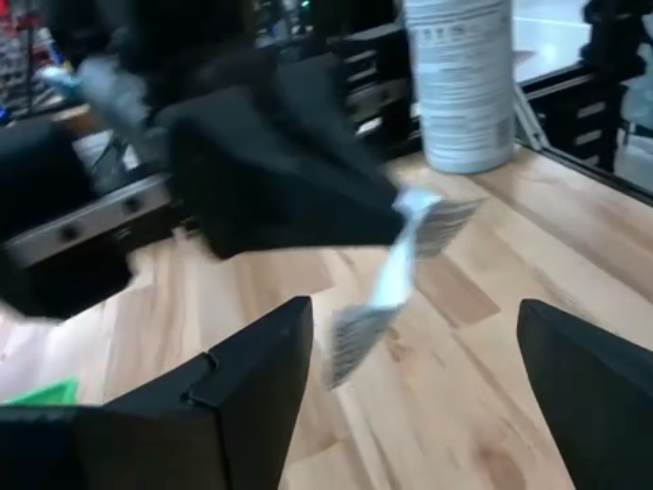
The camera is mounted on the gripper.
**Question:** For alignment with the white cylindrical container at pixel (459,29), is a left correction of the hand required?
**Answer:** No.

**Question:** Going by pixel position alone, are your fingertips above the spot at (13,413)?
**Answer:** Yes.

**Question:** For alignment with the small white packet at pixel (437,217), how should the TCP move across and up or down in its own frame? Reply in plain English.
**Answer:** The gripper should go 0.2 inches right and 0.9 inches up.

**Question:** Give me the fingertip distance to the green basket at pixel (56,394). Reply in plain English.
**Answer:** About 10.5 inches straight-line.

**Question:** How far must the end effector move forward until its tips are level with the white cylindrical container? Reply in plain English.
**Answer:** The white cylindrical container is 14.9 inches ahead.

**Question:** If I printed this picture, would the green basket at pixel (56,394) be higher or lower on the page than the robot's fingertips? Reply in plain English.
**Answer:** The green basket at pixel (56,394) is lower in the picture.

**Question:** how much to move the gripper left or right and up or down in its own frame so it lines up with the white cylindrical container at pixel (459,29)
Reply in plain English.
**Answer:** Go 2.6 inches right and 4.4 inches up.

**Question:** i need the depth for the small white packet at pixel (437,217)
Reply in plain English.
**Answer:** Depth: 4.7 inches.

